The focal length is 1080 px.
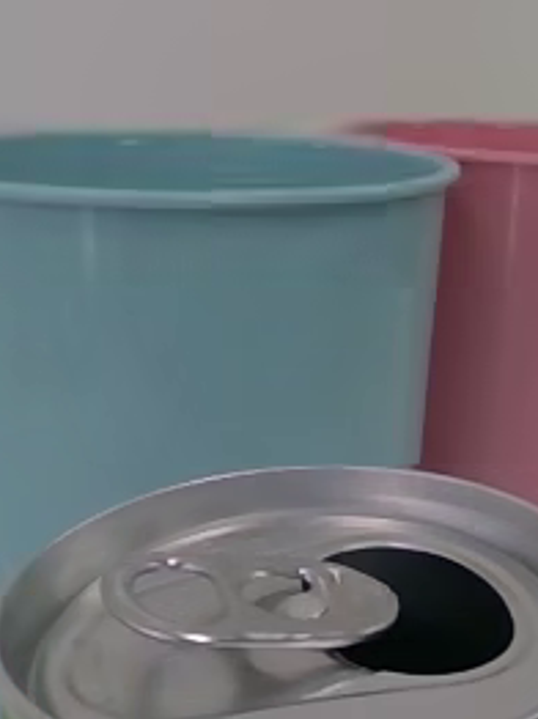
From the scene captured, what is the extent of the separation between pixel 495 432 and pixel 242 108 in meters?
0.21

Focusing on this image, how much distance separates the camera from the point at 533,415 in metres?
0.37

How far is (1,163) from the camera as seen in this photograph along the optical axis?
0.36 metres

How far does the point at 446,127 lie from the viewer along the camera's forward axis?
1.561 feet

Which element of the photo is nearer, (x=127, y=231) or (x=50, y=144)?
(x=127, y=231)

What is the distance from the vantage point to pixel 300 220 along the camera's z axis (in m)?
0.25

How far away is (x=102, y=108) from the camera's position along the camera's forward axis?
18.29 inches

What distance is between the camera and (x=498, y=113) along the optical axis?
57.3cm

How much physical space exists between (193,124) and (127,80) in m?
0.04

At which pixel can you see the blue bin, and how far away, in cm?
(168, 434), 26.5 cm

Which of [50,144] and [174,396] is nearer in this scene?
[174,396]

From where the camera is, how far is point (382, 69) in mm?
531

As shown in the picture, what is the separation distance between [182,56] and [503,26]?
0.18m

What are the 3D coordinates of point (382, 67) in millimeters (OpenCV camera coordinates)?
(55, -139, 531)

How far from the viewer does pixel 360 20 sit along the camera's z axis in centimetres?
51.8

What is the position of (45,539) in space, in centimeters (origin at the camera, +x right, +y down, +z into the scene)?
(-5.7, 4.6, 27.7)

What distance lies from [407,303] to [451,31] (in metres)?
0.30
